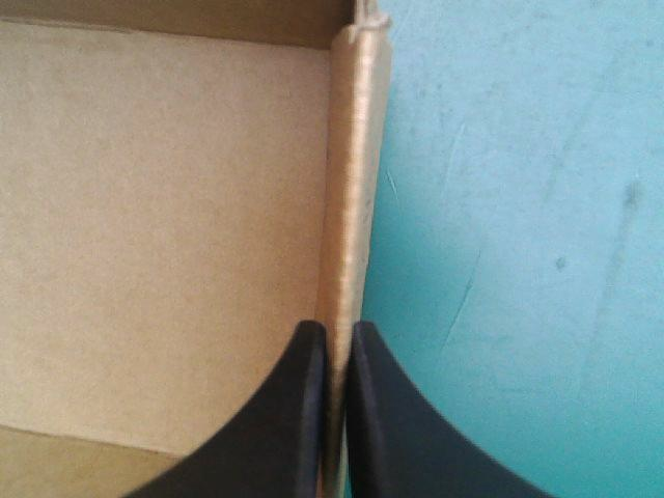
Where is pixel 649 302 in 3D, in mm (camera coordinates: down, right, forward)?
(31, 126, 204)

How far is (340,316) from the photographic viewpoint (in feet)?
0.36

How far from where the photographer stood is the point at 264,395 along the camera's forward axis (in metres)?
0.09

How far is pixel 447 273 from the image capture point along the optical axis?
211mm

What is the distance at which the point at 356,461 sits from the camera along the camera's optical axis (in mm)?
89

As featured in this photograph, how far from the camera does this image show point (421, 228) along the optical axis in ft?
0.69

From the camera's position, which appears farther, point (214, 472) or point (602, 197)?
point (602, 197)

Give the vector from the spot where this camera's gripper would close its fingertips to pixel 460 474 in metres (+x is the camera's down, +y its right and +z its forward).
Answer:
(-0.001, 0.015, -0.058)

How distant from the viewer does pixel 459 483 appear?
0.06m

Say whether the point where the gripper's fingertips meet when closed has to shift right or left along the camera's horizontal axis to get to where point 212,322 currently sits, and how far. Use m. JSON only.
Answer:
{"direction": "left", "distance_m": 0.051}

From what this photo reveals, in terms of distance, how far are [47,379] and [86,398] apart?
0.02 m

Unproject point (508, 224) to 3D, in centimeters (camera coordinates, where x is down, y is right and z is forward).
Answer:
(0.0, 7.2, 20.7)

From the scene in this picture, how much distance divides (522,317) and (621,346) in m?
0.04

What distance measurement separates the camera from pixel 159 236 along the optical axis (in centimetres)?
20.8

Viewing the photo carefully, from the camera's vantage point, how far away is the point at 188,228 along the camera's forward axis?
206 millimetres

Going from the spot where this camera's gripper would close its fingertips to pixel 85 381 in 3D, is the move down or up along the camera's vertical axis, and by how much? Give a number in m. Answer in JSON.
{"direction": "down", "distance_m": 0.035}

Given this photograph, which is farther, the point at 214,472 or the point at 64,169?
the point at 64,169

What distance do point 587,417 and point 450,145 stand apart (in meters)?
0.12

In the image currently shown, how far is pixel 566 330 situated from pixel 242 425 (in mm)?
171

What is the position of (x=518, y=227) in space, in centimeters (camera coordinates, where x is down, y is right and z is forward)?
(0.1, 7.5, 20.7)

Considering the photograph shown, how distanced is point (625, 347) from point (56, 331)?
23.4cm

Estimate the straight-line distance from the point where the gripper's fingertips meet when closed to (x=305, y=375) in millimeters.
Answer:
31

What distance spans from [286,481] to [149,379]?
0.18 meters

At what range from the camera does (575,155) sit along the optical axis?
202 millimetres

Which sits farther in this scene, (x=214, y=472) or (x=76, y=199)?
(x=76, y=199)
